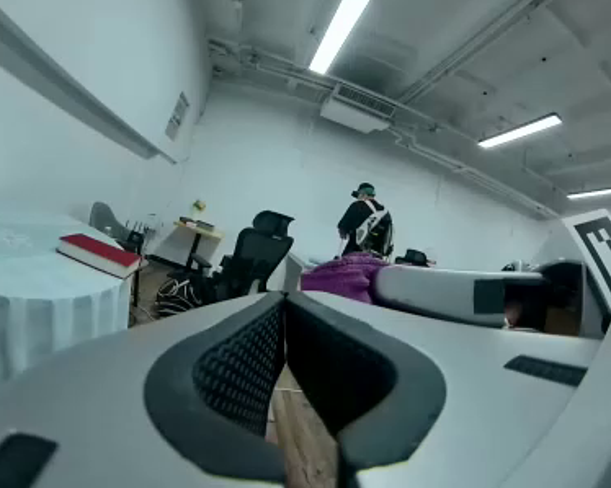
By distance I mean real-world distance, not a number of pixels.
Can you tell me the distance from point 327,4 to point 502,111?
10.223 ft

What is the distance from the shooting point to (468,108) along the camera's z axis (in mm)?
3094

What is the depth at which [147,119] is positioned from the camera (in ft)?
5.716

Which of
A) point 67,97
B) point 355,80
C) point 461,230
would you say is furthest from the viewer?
point 461,230

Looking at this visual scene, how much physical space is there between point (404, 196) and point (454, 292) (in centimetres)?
414.6

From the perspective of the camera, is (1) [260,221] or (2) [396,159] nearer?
(1) [260,221]

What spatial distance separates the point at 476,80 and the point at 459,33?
3.193ft

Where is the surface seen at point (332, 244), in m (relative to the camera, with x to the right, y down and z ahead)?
(0.391, 0.007, 3.660)

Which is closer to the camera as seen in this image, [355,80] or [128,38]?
[128,38]

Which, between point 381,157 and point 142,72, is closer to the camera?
point 142,72

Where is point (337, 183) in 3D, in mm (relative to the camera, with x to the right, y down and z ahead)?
(485, -880, 3599)

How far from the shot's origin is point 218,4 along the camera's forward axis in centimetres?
160.5

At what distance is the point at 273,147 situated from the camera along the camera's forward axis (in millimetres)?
3301

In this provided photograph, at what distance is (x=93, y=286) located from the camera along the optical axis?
573 mm

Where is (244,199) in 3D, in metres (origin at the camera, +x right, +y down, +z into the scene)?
(-0.836, -0.582, 3.277)

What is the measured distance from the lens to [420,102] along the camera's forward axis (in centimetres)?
325.8

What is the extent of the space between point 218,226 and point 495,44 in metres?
4.070

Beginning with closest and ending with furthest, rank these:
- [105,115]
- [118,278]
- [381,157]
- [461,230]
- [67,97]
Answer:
[118,278], [67,97], [105,115], [381,157], [461,230]

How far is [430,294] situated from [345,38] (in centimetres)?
230.8

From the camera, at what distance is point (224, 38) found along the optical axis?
2.088 metres

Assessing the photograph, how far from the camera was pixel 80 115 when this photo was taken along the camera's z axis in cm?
108.3

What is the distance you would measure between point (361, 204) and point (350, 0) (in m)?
1.845

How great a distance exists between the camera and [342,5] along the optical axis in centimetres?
126.9
